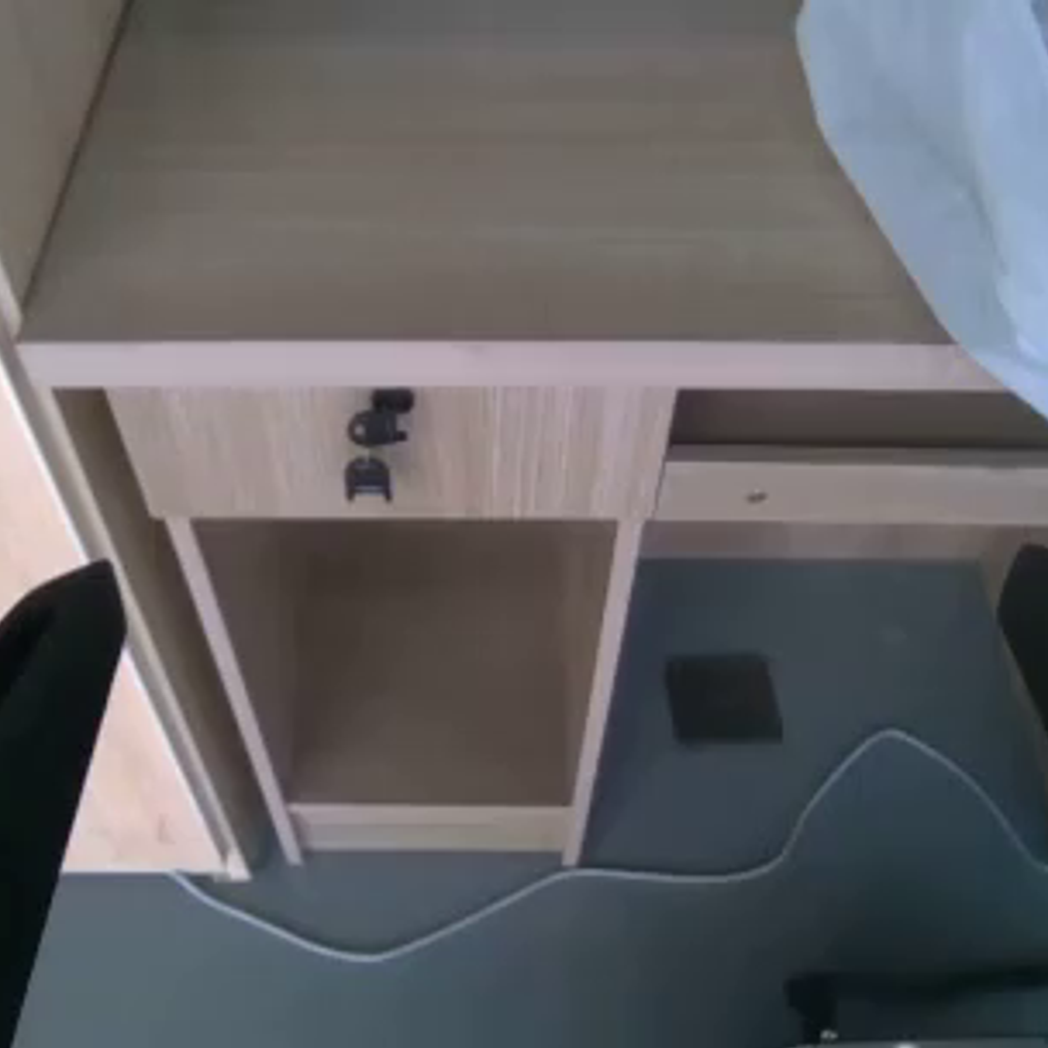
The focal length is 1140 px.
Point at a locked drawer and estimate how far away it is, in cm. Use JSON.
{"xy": [239, 449], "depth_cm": 62.9}
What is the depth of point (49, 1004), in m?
1.097
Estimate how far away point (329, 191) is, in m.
0.618
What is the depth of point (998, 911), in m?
1.129
